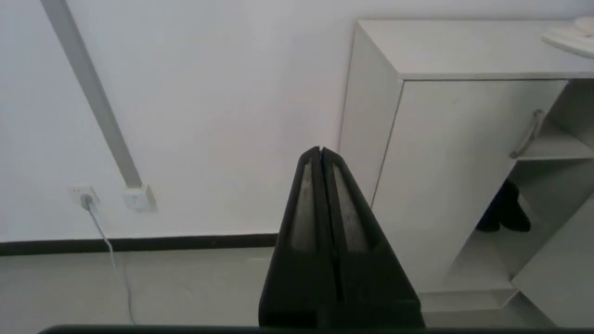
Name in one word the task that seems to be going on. Tidying
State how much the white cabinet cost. I can't tell the cabinet's price from the photo.
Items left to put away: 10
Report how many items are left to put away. 10 items left
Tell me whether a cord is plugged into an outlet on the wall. Yes, a cord is plugged into a wall outlet.
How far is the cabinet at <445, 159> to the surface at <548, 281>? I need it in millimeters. roughly 472 millimeters
